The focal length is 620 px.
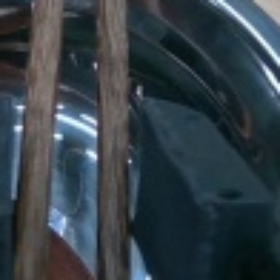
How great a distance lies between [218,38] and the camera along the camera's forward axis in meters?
0.135

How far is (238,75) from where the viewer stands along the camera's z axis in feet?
0.438

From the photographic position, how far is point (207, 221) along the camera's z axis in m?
0.076

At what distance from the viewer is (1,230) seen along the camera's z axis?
0.074 metres

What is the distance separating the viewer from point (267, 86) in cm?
13.0

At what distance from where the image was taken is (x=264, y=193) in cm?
7.8

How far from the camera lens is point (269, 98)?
0.425 feet

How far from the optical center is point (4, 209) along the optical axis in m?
0.074

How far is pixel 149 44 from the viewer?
0.140 metres
